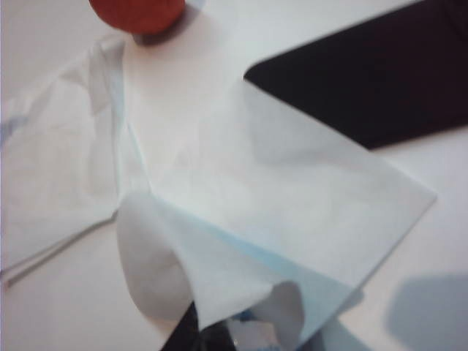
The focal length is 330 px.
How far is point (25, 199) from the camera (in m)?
0.262
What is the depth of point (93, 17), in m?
0.343
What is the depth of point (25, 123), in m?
0.306
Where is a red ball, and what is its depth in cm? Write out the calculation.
Position in the image: (134, 16)
Endpoints: (99, 17), (178, 17)
Span in pixels = 178 - 99 = 79 px
True span ≈ 6.2 cm
Distance from the camera = focal length · true span / span in pixels = 330 · 6.2 / 79 = 25.9 cm
